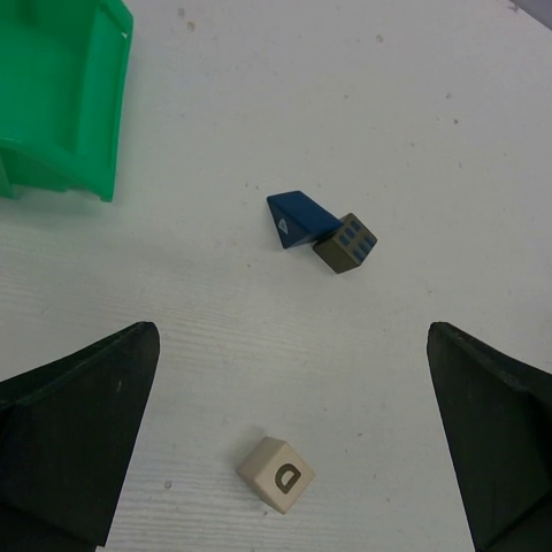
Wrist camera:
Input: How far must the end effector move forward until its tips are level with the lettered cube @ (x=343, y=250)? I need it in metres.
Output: Approximately 0.145 metres.
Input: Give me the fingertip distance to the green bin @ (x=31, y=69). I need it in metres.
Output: Approximately 0.252 metres.
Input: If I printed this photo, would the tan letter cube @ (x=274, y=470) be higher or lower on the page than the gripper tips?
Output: Lower.
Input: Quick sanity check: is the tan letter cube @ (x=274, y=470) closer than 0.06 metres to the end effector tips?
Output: No.
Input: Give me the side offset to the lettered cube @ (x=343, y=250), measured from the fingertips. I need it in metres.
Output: Right 0.030 metres.
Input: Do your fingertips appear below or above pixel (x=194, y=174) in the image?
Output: Below.
